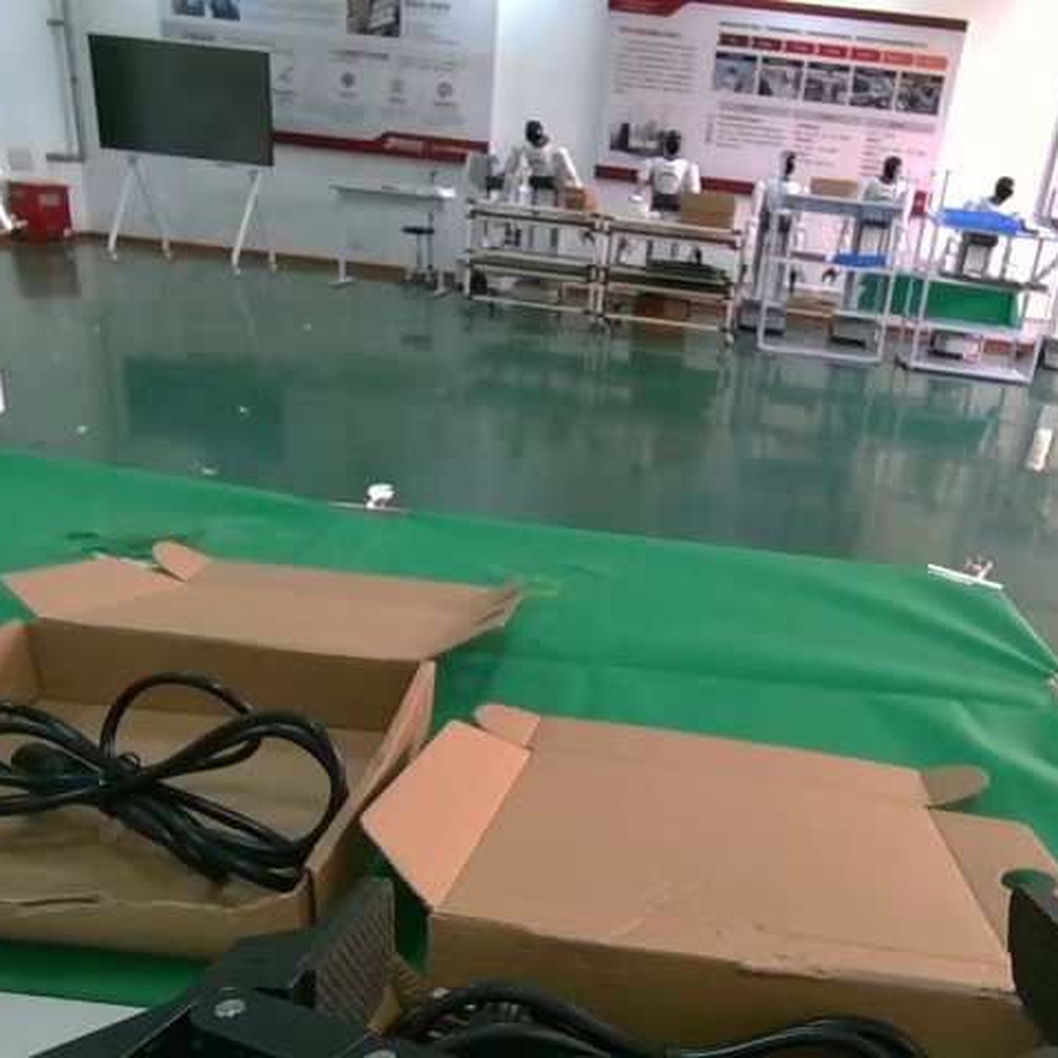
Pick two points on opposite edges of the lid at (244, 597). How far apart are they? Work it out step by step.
True size: about 30.8 cm
Endpoints: (26, 572), (499, 627)
Size in the image = sqrt((499 - 26)^2 + (627 - 572)^2) = 476 px
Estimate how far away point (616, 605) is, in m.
0.727
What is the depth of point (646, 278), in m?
6.623
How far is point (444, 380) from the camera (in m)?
4.872
